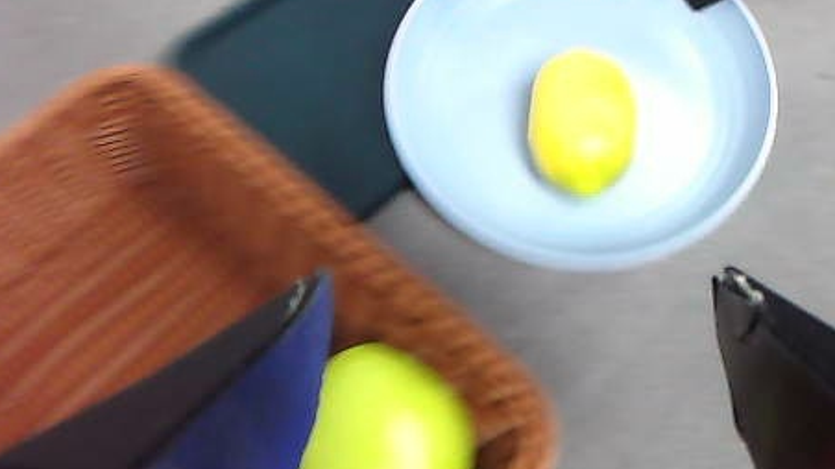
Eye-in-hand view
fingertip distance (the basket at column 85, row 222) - 14.9 inches.
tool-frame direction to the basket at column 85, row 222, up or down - Down.
